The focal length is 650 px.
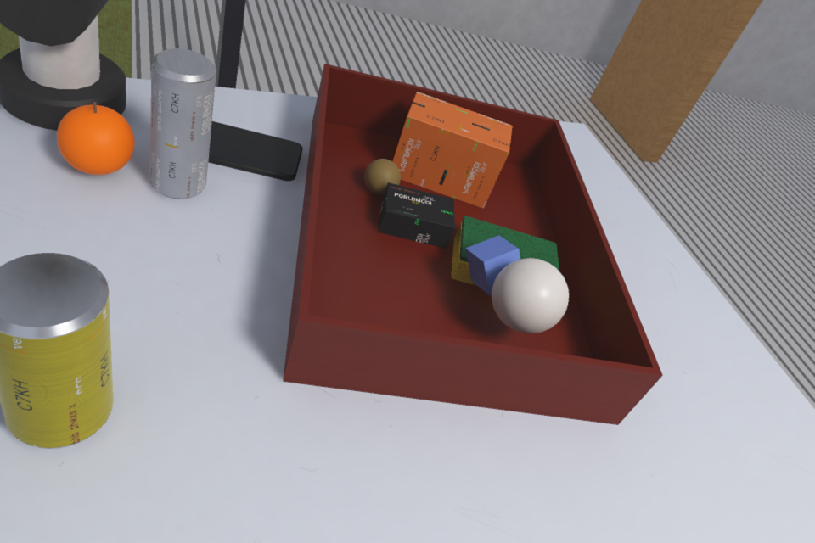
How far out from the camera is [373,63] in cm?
272.5

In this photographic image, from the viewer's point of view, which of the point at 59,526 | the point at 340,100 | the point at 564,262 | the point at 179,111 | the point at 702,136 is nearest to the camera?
the point at 59,526

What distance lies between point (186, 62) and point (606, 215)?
53.5 cm

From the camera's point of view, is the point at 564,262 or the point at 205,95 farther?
the point at 564,262

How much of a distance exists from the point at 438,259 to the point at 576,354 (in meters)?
0.167

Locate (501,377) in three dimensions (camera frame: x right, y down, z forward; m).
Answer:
(0.076, 0.086, 0.524)

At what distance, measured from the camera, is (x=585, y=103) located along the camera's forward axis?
3046mm

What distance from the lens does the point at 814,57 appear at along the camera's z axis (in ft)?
11.753

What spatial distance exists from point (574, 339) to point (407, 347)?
0.223 meters

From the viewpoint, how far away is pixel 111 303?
521 millimetres

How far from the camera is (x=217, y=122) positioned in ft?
2.379

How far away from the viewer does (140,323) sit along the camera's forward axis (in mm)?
515

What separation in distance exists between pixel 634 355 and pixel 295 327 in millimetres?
294

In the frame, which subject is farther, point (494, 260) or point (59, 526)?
point (494, 260)

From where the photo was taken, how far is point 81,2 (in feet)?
1.877

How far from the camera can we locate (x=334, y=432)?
0.494 metres

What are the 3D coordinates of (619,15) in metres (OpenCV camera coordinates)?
(1.075, -1.299, 3.284)
